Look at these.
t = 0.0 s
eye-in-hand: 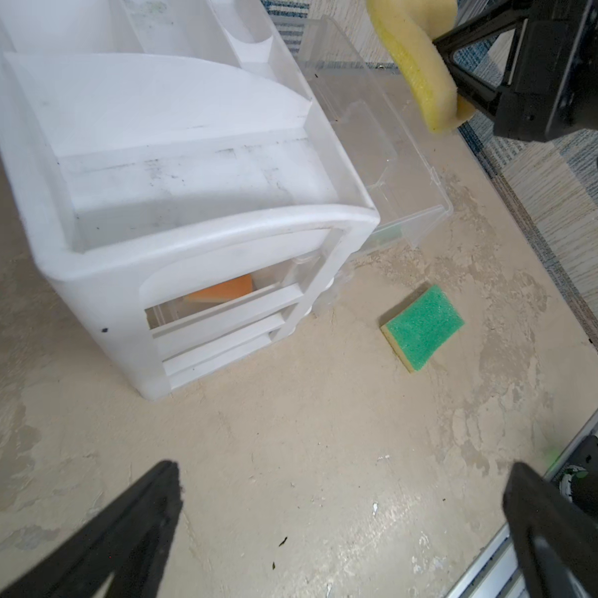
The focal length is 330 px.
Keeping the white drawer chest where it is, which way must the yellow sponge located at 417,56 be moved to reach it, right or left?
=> Left.
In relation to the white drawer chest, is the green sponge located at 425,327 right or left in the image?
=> Right.
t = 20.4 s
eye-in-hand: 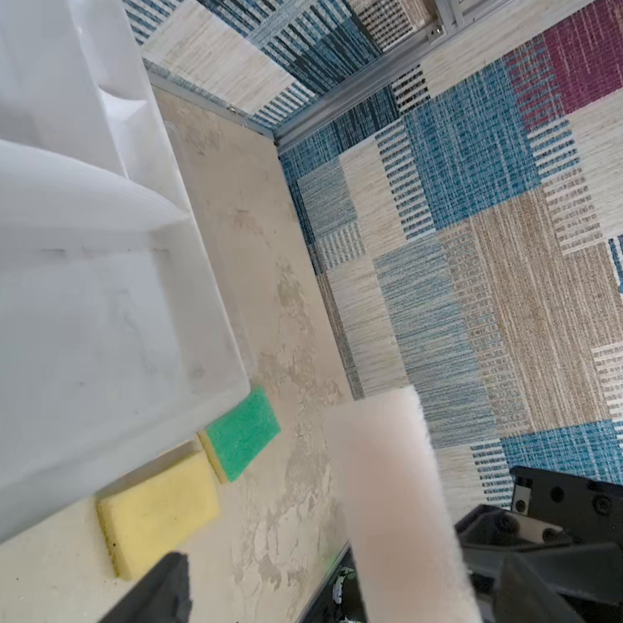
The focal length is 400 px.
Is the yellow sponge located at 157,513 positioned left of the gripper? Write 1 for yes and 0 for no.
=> 1
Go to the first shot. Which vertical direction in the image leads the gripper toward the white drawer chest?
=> Up.
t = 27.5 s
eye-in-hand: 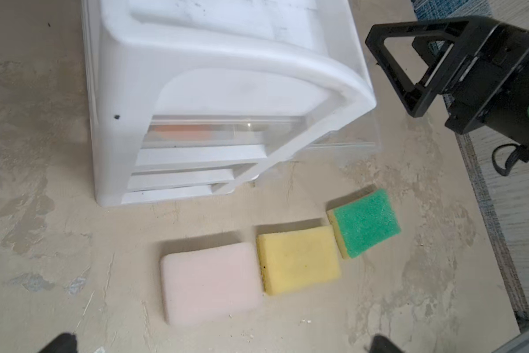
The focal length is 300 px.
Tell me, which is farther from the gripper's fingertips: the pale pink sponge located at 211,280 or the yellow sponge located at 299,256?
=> The yellow sponge.
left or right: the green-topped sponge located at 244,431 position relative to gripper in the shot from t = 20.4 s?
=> Left.
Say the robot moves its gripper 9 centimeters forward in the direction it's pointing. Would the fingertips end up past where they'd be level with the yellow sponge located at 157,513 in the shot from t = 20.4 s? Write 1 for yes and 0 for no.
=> 0
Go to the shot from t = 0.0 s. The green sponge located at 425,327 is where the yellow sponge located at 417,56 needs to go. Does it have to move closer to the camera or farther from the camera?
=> Farther.
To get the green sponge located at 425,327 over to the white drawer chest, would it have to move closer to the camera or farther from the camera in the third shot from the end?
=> Closer.
